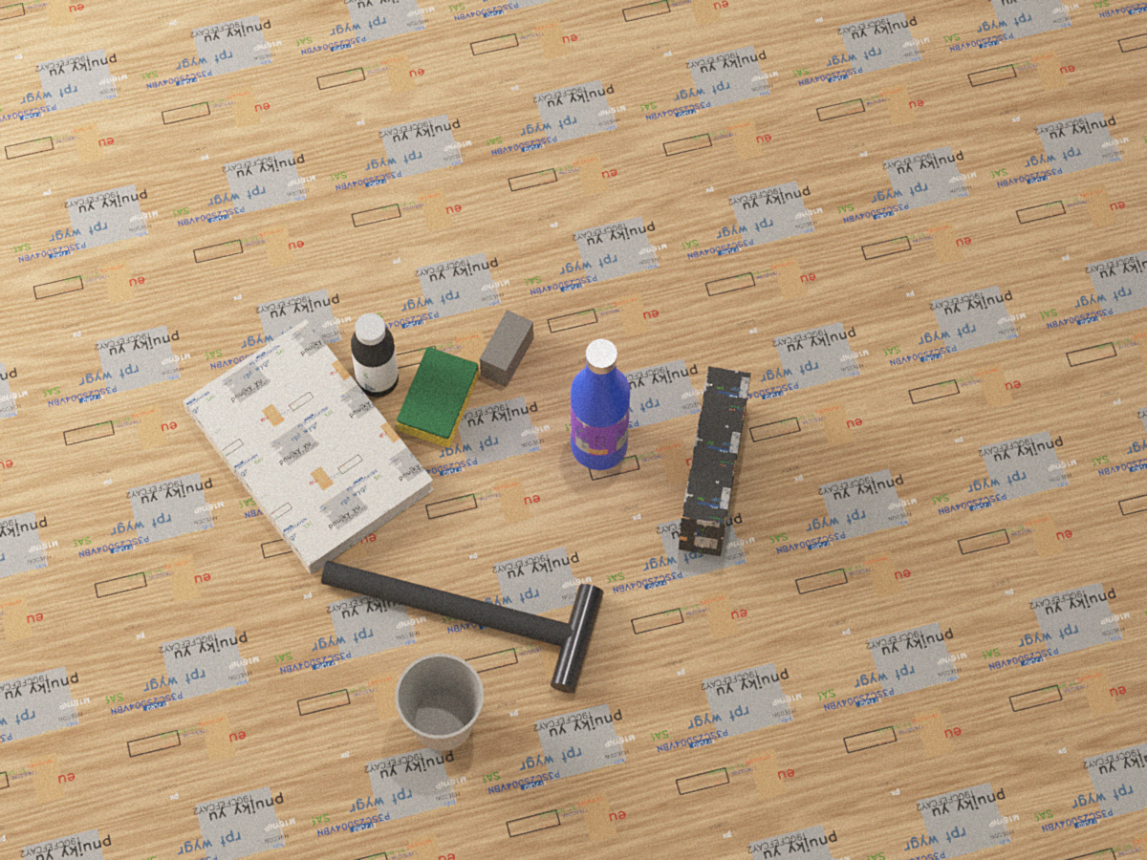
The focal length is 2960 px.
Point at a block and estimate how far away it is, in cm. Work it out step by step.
Position in the image: (507, 348)
Opposite edges: (489, 379), (524, 317)
Span in the image = √((524 - 489)² + (379 - 317)²) = 71 px
Real span ≈ 7.4 cm
Distance from the camera = focal length · real span / span in the image = 2960 · 7.4 / 71 = 308.5 cm
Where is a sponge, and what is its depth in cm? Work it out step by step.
Position in the image: (438, 397)
Opposite edges: (421, 438), (455, 355)
Span in the image = √((455 - 421)² + (438 - 355)²) = 90 px
Real span ≈ 9.6 cm
Distance from the camera = focal length · real span / span in the image = 2960 · 9.6 / 90 = 315.7 cm
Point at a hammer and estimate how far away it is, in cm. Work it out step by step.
Position in the image: (486, 614)
Opposite edges: (324, 565), (589, 641)
Span in the image = √((589 - 324)² + (641 - 565)²) = 276 px
Real span ≈ 28.2 cm
Distance from the camera = focal length · real span / span in the image = 2960 · 28.2 / 276 = 302.4 cm
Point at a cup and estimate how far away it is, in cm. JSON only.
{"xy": [440, 699], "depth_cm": 299.3}
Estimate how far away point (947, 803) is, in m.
2.956
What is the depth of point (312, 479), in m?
3.060
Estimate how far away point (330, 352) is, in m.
3.116
